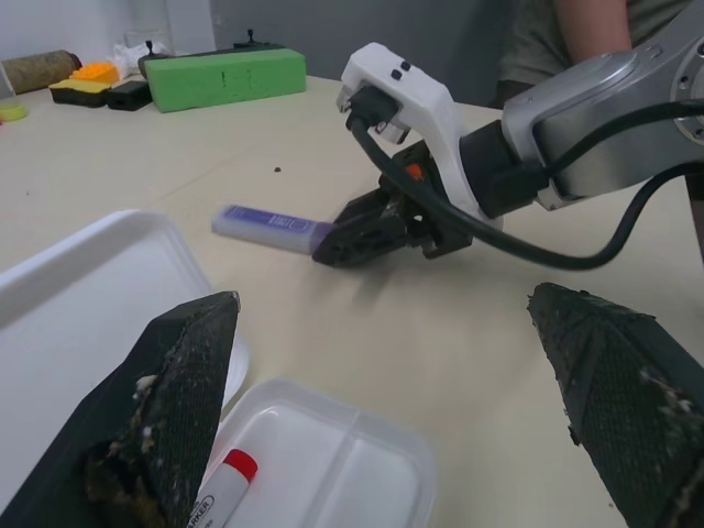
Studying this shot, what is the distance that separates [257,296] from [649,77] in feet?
0.704

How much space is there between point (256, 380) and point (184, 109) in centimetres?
45.8

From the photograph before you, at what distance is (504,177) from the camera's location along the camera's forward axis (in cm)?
20.1

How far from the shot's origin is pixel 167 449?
0.063m

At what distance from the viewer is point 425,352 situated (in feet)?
0.752

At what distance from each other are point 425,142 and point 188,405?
186 mm

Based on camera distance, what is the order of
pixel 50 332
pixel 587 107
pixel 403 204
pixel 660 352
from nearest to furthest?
pixel 660 352 < pixel 50 332 < pixel 587 107 < pixel 403 204

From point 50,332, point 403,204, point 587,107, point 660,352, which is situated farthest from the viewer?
point 403,204

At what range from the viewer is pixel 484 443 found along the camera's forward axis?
188mm

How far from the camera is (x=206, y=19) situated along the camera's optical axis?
87.5 cm

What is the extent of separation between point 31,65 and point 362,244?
63.6 cm

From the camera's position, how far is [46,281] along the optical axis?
132 millimetres

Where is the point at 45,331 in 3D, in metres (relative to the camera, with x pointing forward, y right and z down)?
(0.133, -0.094, 0.019)

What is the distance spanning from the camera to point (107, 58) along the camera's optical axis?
70.9cm

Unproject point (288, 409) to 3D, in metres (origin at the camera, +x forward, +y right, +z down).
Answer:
(0.199, -0.029, 0.064)

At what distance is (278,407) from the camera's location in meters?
0.200

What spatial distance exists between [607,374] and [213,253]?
263 millimetres

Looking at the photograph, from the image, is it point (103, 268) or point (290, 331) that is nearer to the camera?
point (103, 268)

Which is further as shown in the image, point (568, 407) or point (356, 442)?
point (356, 442)

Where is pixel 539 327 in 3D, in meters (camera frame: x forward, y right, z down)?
(0.097, 0.042, 0.013)

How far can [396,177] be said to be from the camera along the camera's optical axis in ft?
0.583

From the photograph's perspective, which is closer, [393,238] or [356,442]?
[356,442]

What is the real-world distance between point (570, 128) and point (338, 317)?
0.148m
